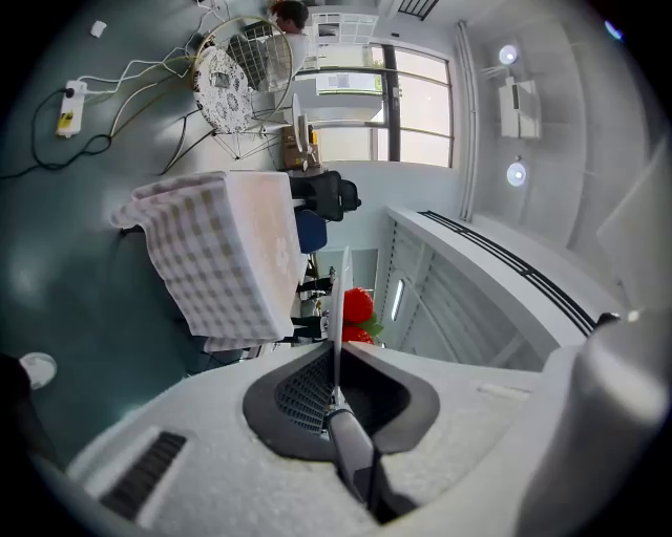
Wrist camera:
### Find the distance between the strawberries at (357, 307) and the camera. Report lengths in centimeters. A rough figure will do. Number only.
13

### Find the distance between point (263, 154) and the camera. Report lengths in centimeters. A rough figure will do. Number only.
181

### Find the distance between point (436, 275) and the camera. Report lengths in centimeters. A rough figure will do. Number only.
251

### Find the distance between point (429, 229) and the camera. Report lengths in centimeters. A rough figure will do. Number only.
232

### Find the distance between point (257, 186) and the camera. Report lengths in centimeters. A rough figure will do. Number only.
46

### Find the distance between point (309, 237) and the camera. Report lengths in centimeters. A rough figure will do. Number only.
153

